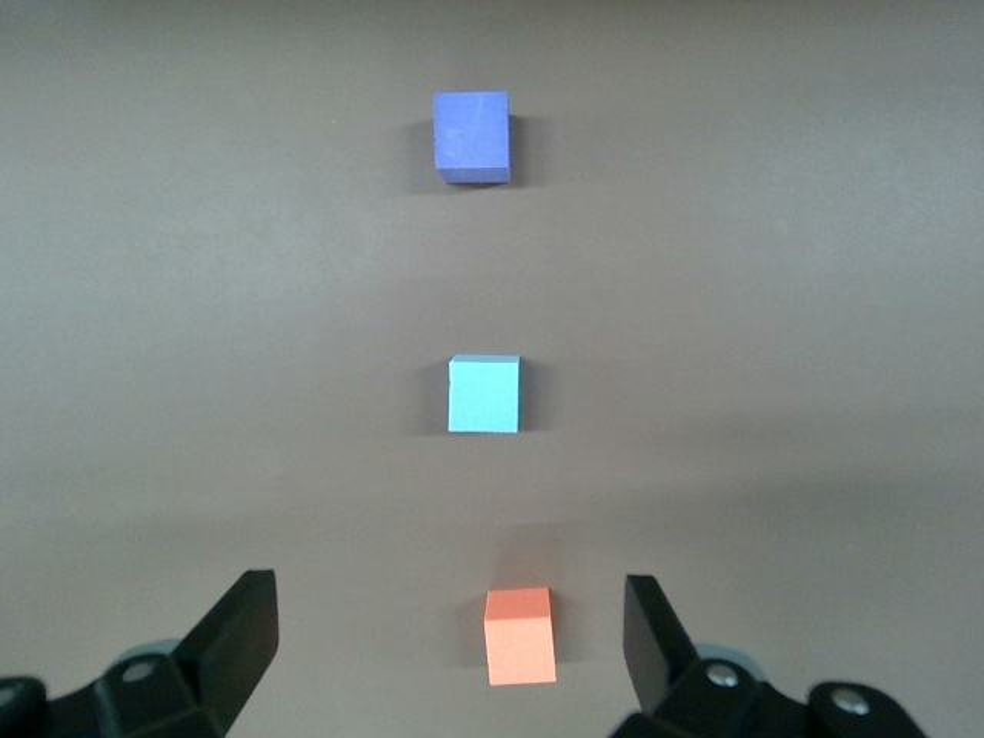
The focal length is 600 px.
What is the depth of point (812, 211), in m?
0.533
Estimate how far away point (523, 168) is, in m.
0.540
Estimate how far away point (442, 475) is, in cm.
57.6
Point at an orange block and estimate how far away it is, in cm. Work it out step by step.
Location: (517, 614)
Edges: (487, 639), (552, 633)
Size in the image = √((552 - 487)² + (639 - 633)²) = 65 px
Physical size ≈ 5.9 cm
Depth = focal length · physical size / size in the image = 600 · 5.9 / 65 = 54.5 cm
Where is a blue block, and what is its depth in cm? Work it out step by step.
Location: (469, 119)
Edges: (435, 138), (508, 136)
Size in the image = √((508 - 435)² + (138 - 136)²) = 73 px
Physical size ≈ 5.8 cm
Depth = focal length · physical size / size in the image = 600 · 5.8 / 73 = 47.7 cm
